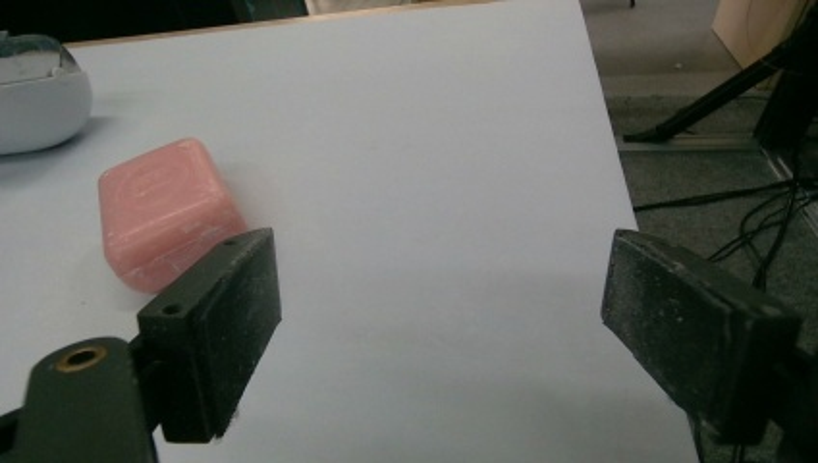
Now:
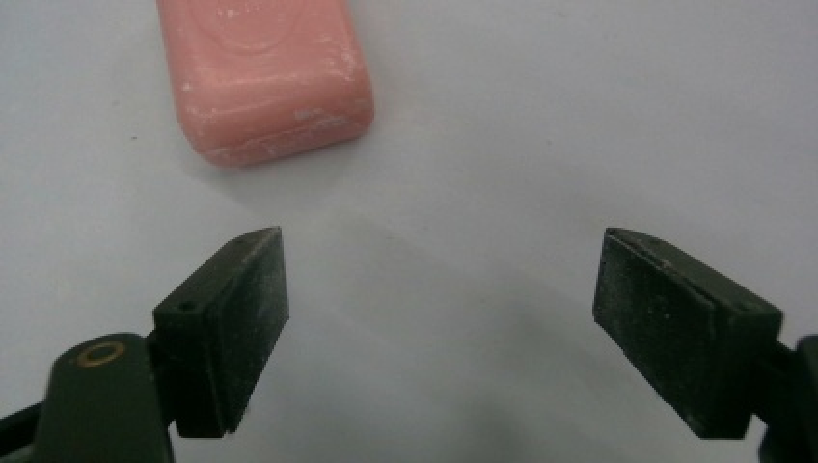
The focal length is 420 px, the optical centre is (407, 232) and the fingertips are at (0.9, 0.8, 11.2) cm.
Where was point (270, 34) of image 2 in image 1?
[165, 195]
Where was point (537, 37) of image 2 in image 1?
[359, 164]
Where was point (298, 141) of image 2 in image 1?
[192, 254]
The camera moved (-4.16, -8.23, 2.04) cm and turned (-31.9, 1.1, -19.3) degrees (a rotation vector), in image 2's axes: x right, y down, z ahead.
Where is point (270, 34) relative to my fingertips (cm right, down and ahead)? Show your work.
Match in image 1: (165, 195)
Lens distortion: small
With the camera's turn undone = (165, 195) rotated by (31.9, -1.1, 19.3) degrees = (156, -203)
Parallax in y = -203 - 34 = -237 px
Pixels from centre = -203 - 232 = -435 px
Depth = (focal length * move down - pixels from centre * move ahead) / parallax = (420 * (-8.23) - (-435) * 2.04) / (-237) = (-3456.6 - (-887.4)) / (-237) = -2569.2 / (-237) = 10.8 cm
Right of the camera = (x - centre x) * depth / focal length = (270 - 407) * 10.8 / 420 = -3.5 cm
Down from the camera = (y - centre y) * depth / focal length = (34 - 232) * 10.8 / 420 = -5.1 cm
Offset = (right, down, depth) - fingertips = (-3.5, -5.1, 10.8) - (0.9, 0.8, 11.2) = (-4.4, -5.9, -0.4) cm
Would closing now pinch that exact spot? no
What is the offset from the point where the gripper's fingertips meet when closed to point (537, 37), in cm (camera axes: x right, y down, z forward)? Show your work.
Match in image 1: (359, 164)
Lens distortion: small
With the camera's turn undone = (359, 164) rotated by (31.9, -1.1, 19.3) degrees = (416, -150)
Parallax in y = -150 - 37 = -187 px
Pixels from centre = -150 - 232 = -382 px
Depth = (focal length * move down - pixels from centre * move ahead) / parallax = (420 * (-8.23) - (-382) * 2.04) / (-187) = (-3456.6 - (-779.28)) / (-187) = -2677.32 / (-187) = 14.3 cm
Right of the camera = (x - centre x) * depth / focal length = (537 - 407) * 14.3 / 420 = 4.4 cm
Down from the camera = (y - centre y) * depth / focal length = (37 - 232) * 14.3 / 420 = -6.6 cm
Offset = (right, down, depth) - fingertips = (4.4, -6.6, 14.3) - (0.9, 0.8, 11.2) = (3.5, -7.4, 3.1) cm
Would closing now pinch that exact spot? no
